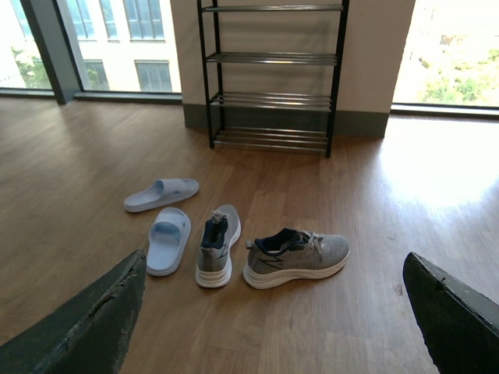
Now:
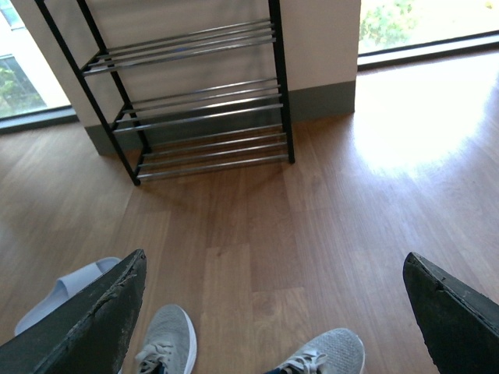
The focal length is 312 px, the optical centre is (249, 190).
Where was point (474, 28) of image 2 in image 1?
out of view
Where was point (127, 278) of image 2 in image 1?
on the gripper
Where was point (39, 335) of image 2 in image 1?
on the gripper
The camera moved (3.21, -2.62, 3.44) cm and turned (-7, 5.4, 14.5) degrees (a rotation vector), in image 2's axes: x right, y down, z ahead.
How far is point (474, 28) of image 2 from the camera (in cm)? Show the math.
In image 1: out of view, so can't triangulate
Depth by eye ≈ 131.2 cm
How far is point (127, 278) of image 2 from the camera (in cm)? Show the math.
In image 1: it moves with the camera, so can't triangulate
Depth by eye ≈ 8.3 cm
